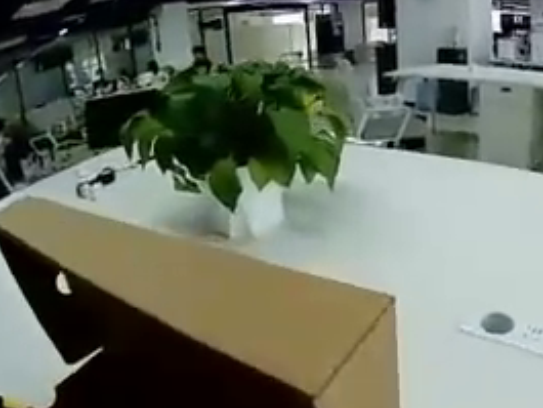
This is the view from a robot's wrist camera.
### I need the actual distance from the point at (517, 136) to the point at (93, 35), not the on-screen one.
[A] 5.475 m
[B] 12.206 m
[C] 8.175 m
A

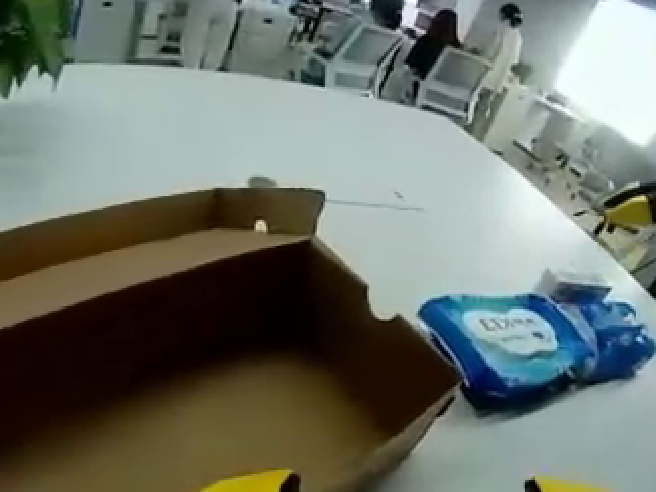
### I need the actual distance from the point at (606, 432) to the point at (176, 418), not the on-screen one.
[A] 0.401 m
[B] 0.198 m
A

